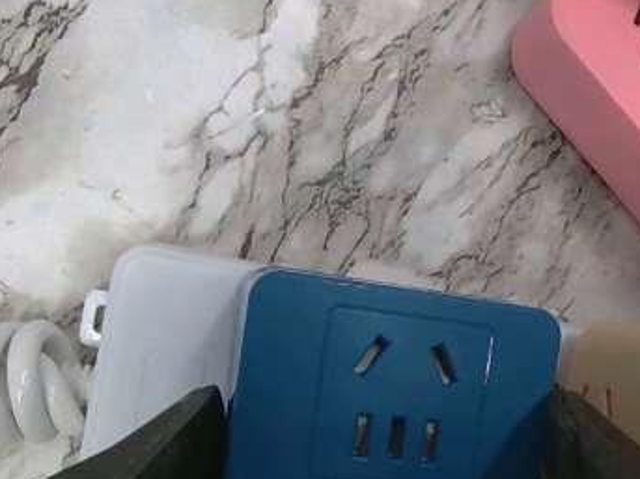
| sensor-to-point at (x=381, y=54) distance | 220mm. |
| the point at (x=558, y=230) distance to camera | 226mm. |
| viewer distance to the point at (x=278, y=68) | 216mm. |
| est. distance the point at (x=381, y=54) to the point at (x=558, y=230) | 77mm. |
